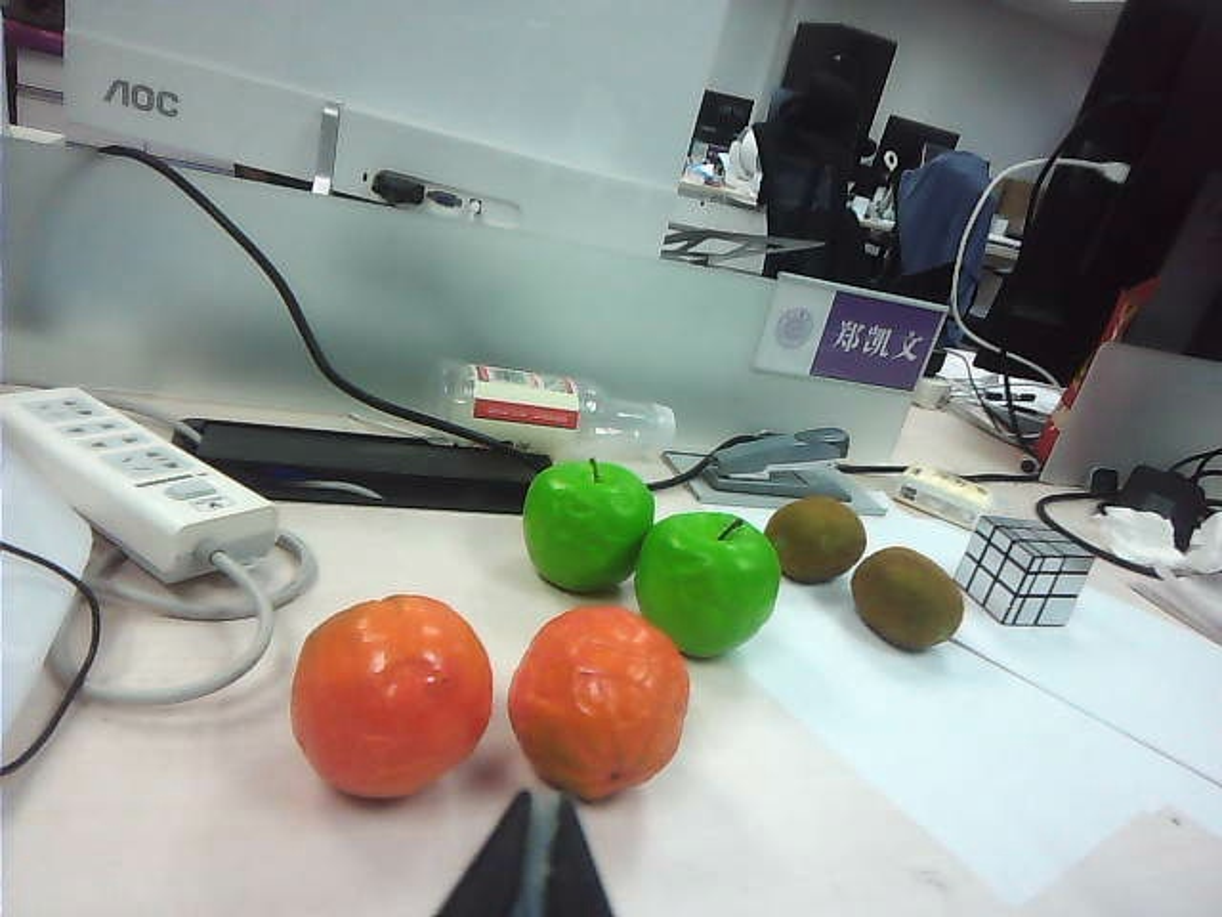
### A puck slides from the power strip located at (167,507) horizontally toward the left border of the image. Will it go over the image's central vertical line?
No

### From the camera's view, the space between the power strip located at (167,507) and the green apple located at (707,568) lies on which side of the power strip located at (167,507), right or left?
Right

